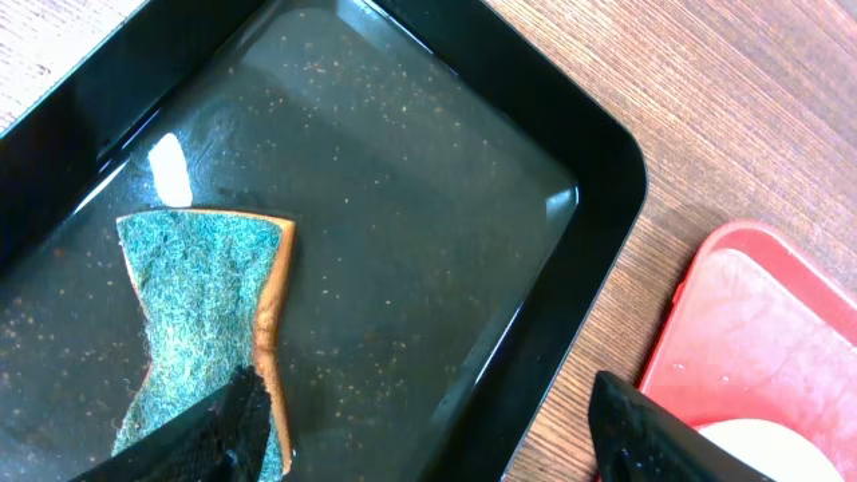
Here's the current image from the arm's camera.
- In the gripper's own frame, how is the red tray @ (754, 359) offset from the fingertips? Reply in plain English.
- The TCP reaches the red tray @ (754, 359) after a tool-frame translation of 7.4 inches to the right, 3.8 inches down and 4.8 inches forward.
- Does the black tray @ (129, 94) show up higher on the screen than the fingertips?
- Yes.
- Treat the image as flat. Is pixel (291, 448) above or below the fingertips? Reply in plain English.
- Pixel (291, 448) appears below the fingertips in the image.
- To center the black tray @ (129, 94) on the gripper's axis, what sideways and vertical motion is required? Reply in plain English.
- The alignment correction needed for the black tray @ (129, 94) in the gripper frame is 4.1 inches to the left and 2.1 inches up.
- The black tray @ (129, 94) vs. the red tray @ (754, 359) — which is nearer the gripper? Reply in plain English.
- Among the black tray @ (129, 94) and the red tray @ (754, 359), the end effector's fingertips are closer to the black tray.
